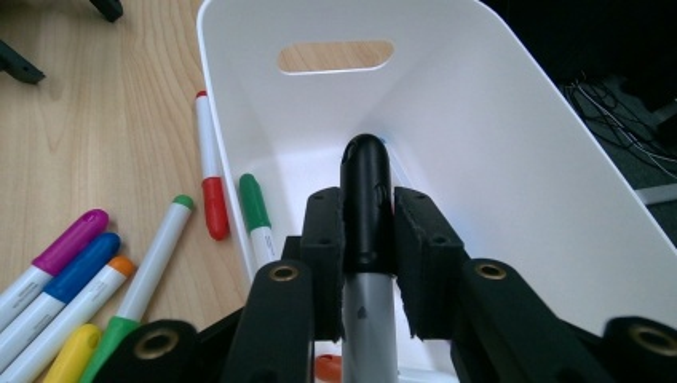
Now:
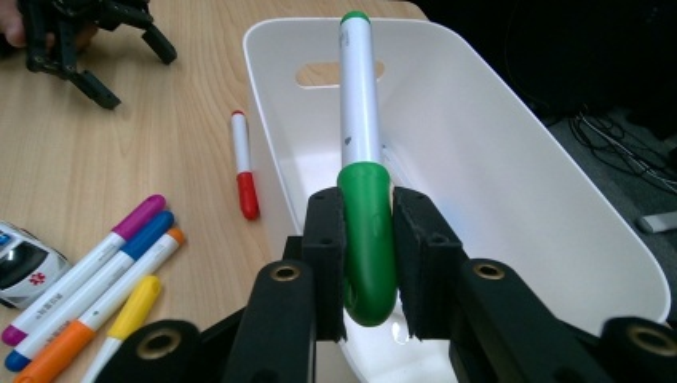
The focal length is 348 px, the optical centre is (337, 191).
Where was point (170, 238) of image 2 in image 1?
[113, 271]
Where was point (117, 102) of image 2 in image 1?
[40, 76]
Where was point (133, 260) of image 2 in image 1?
[62, 305]
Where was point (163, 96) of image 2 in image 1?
[107, 67]
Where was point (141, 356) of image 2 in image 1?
on the gripper
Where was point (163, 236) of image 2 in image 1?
[104, 269]
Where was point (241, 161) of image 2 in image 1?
[208, 162]
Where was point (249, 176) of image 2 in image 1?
[218, 182]
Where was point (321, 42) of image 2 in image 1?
[314, 16]
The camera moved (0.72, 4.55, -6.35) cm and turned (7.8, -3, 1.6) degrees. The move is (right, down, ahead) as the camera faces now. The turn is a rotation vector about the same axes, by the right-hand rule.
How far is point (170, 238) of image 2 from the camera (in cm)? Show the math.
In image 1: (113, 271)
Lens distortion: small
Without the rotation = (113, 271) rotated by (-7.8, 3, -1.6) degrees = (132, 325)
Shift in y = 325 − 238 = 87 px
Pixels from centre = 325 − 191 = 134 px
Depth = (focal length × move down − pixels from centre × move ahead) / shift = (348 × 4.55 − 134 × (-6.35)) / 87 = (1583.4 − (-850.9)) / 87 = 2434.3 / 87 = 28.0 cm
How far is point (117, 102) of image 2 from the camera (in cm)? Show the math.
In image 1: (40, 76)
Lens distortion: small
Without the rotation = (40, 76) rotated by (-7.8, 3, -1.6) degrees = (77, 138)
Shift in x = 77 − 117 = -40 px
Pixels from centre = 77 − 337 = -260 px
Depth = (focal length × move right − pixels from centre × move ahead) / shift = (348 × 0.72 − (-260) × (-6.35)) / (-40) = (250.56 − 1651) / (-40) = -1400.44 / (-40) = 35.0 cm
